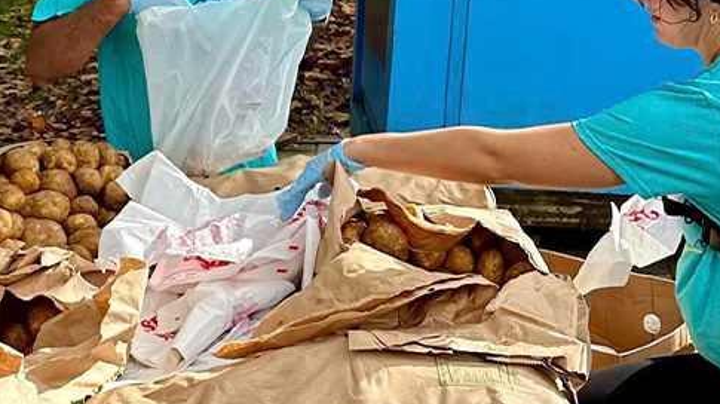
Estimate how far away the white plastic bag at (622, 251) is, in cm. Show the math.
Endpoints: (574, 282), (682, 218)
Actual size ~ 28.3 cm
Apparent size = sqrt((682 - 574)**2 + (282 - 218)**2) = 126 px
Focal length ~ 1570 px
Depth = focal length * actual size / apparent size = 1570 * 28.3 / 126 = 352.6 cm
